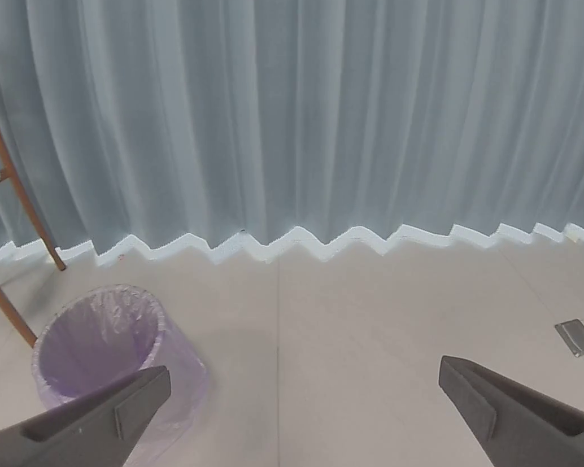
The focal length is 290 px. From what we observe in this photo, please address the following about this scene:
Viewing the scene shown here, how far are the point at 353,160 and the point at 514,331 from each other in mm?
625

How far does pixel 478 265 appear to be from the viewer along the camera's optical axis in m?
0.804

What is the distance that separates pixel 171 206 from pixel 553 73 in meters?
1.235

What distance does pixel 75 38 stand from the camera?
591 mm

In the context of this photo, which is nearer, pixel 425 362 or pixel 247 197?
pixel 425 362

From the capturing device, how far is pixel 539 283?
0.710 m

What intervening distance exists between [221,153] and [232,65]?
23.7 centimetres

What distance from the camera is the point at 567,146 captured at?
0.697 m

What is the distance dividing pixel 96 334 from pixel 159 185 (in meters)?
0.500

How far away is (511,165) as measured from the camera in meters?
0.760

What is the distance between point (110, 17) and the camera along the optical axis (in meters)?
0.549

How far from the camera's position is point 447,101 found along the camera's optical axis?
0.675 meters

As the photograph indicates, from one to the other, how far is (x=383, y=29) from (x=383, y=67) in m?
0.096

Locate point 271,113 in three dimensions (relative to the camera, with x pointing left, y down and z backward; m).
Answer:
(0.052, -0.300, -0.694)

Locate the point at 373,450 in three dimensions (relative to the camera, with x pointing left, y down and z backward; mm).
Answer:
(-140, 387, -434)

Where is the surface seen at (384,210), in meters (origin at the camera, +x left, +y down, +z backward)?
(-0.290, -0.072, -0.878)

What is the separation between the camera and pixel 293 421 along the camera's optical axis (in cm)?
49.4

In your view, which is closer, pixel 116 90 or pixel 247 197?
pixel 116 90

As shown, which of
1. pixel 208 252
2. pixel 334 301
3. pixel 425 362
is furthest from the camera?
pixel 208 252

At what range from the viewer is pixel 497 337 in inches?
23.19

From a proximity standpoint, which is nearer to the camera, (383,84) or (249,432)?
(249,432)

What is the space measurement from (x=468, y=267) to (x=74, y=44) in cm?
131.3

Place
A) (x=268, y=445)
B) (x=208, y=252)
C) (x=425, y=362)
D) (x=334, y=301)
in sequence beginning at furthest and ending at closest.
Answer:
(x=208, y=252) > (x=334, y=301) > (x=425, y=362) > (x=268, y=445)
